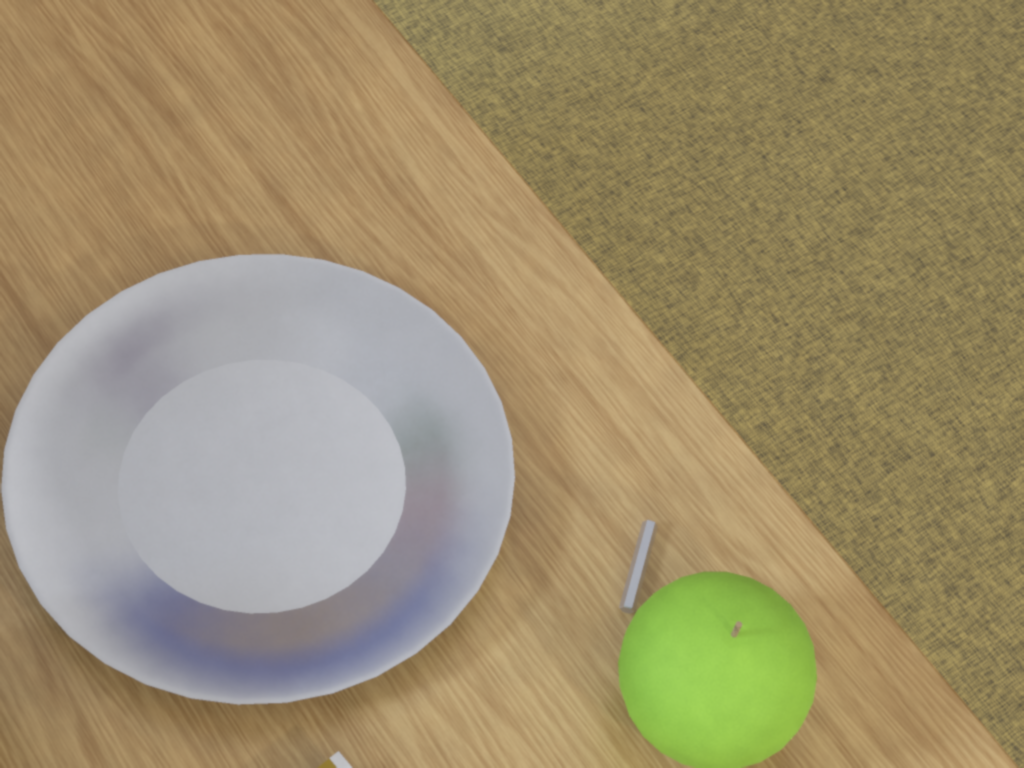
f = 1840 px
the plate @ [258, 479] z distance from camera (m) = 0.804
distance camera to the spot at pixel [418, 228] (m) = 0.884
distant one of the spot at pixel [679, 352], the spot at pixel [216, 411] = spot at pixel [679, 352]
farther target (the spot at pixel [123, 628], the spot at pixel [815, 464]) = spot at pixel [815, 464]
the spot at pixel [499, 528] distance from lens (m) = 0.783
